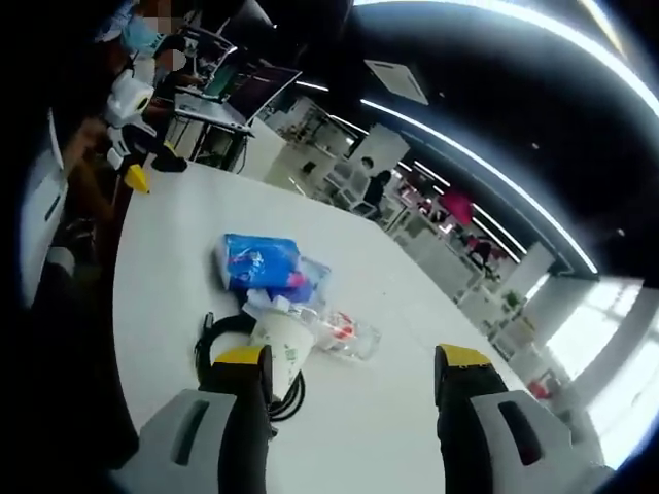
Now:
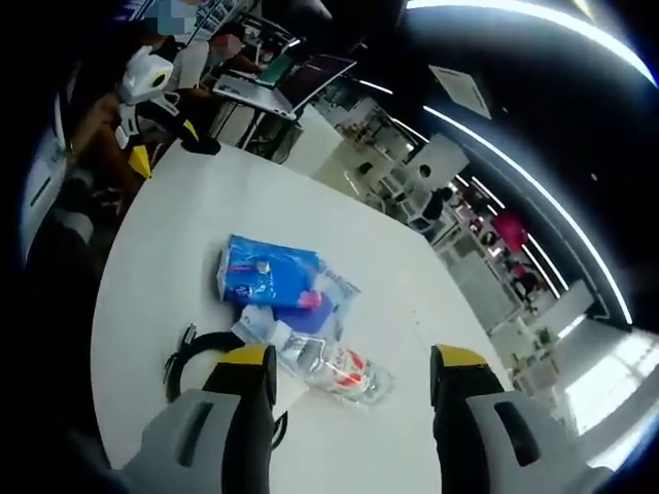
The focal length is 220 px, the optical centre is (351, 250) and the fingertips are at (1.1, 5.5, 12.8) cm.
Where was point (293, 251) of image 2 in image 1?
[276, 240]
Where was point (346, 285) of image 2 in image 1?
[320, 267]
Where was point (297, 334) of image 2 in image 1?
[294, 305]
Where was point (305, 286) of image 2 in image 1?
[290, 268]
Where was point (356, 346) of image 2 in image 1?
[343, 309]
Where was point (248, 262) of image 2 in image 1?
[244, 254]
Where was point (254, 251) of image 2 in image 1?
[246, 244]
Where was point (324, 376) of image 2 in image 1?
[323, 334]
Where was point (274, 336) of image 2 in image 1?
[277, 309]
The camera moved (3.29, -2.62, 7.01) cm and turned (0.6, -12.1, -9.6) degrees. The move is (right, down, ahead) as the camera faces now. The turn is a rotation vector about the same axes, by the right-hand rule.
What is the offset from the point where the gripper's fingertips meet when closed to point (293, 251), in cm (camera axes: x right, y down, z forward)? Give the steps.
Match in image 1: (276, 240)
Lens distortion: too large to triangulate
Estimated depth ≈ 27.8 cm
Right of the camera ≈ -7.5 cm
Down from the camera ≈ 0.1 cm
Offset = (right, down, depth) − fingertips = (-7.5, 0.1, 27.8) − (1.1, 5.5, 12.8) = (-8.6, -5.4, 15.0) cm
Would closing now pinch that exact spot? no
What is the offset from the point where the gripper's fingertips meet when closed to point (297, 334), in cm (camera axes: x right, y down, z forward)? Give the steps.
Match in image 1: (294, 305)
Lens distortion: small
Without the rotation = (294, 305) rotated by (-0.6, 12.1, 9.6) degrees = (333, 299)
Disparity in x = 333 − 297 = 36 px
Pixels from centre = 333 − 351 = -18 px
Depth = (focal length × move right − pixels from centre × move ahead) ÷ disparity = (220 × 3.29 − (-18) × 7.01) ÷ 36 = (723.8 − (-126.18)) ÷ 36 = 849.98 ÷ 36 = 23.6 cm
Right of the camera ≈ -6.3 cm
Down from the camera ≈ 9.8 cm
Offset = (right, down, depth) − fingertips = (-6.3, 9.8, 23.6) − (1.1, 5.5, 12.8) = (-7.4, 4.3, 10.8) cm
Would closing now pinch that exact spot? no
